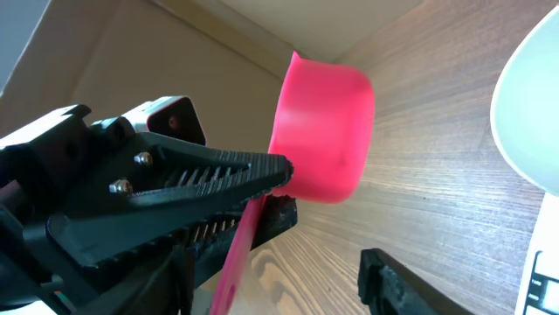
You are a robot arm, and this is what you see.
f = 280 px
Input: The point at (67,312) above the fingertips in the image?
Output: Nope
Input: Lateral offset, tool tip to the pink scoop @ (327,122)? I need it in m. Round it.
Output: Right: 0.02 m
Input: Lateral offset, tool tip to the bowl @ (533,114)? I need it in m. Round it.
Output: Right: 0.18 m
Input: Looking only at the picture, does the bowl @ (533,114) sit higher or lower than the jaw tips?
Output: Higher
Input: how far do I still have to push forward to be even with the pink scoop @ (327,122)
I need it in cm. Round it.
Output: 4 cm
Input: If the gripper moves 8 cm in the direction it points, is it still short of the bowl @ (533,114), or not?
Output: Yep
